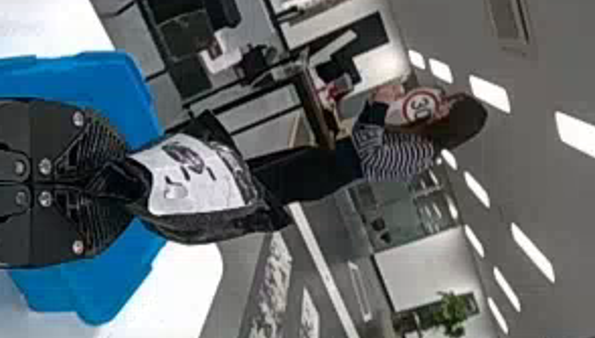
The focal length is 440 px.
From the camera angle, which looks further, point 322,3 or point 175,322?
point 322,3

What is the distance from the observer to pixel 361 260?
22.840ft

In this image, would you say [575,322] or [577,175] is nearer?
[577,175]

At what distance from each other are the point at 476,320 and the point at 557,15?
4972 millimetres

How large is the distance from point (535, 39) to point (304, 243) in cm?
287.3

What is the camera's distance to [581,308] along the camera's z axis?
438.3 cm

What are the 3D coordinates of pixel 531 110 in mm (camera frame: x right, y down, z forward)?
(2103, -529, 4112)

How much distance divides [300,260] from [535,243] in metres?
2.567

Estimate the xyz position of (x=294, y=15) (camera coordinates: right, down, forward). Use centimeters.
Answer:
(-5.6, -218.4, 629.9)

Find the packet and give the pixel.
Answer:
(215, 227)

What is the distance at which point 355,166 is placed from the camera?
200.3 cm

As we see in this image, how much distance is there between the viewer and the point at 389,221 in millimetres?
6960

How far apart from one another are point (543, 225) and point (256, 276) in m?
3.122

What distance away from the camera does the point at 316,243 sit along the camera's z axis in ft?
17.095

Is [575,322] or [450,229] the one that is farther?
[450,229]

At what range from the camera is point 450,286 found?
271.32 inches

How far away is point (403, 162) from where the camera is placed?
200.0 centimetres

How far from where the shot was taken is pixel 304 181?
204.5cm
